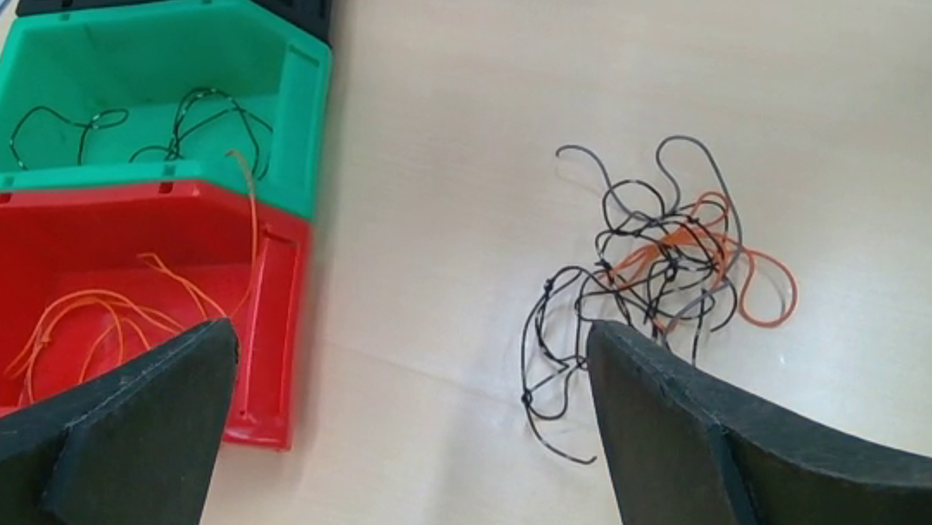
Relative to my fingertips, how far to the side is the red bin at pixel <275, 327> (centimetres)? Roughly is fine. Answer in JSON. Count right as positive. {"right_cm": -7}
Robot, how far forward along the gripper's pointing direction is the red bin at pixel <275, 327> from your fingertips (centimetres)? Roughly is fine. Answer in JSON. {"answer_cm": 10}
